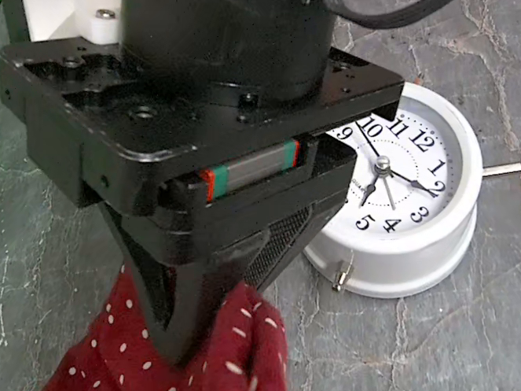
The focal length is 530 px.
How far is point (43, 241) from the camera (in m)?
0.308
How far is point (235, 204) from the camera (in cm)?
12.1
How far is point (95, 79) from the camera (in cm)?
12.8
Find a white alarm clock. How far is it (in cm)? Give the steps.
Position in the image: (394, 243)
Endpoints: (377, 296), (422, 86)
Size in pixels = sqrt((422 - 377)^2 + (296 - 86)^2) = 215 px
True size: about 9.1 cm
Distance = focal length * true size / size in pixels = 530 * 9.1 / 215 = 22.4 cm
